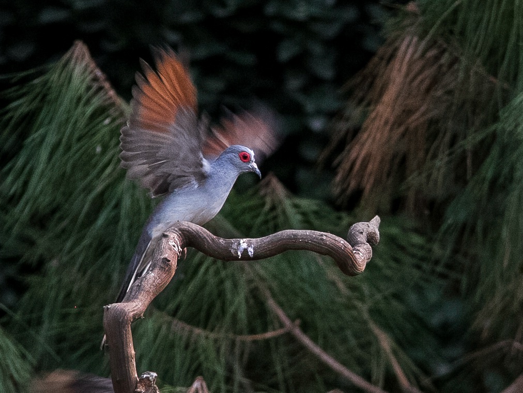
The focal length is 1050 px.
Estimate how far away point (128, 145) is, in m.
0.80
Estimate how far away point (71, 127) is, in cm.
93.0
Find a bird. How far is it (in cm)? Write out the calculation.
Pixel: (183, 151)
Endpoints: (102, 344), (185, 68)
Size in pixels = sqrt((185 - 102)^2 + (344 - 68)^2) = 288 px
True size ≈ 22.5 cm
Depth = focal length * true size / size in pixels = 1050 * 22.5 / 288 = 82.0 cm
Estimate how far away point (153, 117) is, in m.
0.77
